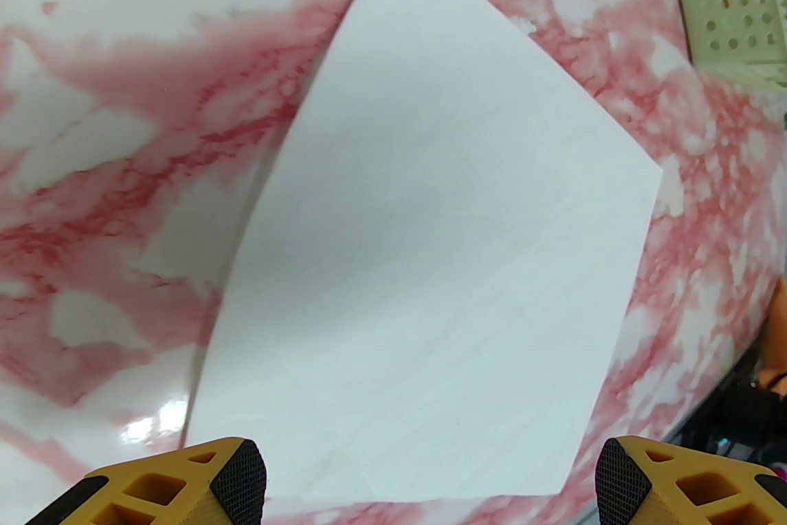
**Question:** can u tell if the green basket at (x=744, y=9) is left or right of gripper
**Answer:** The answer is right.

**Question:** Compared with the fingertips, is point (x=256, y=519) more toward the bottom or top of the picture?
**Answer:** Point (x=256, y=519) is closer to the bottom edge than the fingertips.

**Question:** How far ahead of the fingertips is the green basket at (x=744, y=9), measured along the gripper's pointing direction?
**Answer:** The green basket at (x=744, y=9): 20.0 centimeters.

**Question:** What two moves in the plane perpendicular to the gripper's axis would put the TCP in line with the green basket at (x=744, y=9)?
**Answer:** It's 22.7 centimeters to the right and 11.8 centimeters up.

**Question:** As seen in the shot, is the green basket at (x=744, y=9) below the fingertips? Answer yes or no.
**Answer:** No.

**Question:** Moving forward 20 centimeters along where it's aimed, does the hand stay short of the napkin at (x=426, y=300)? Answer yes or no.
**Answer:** No.

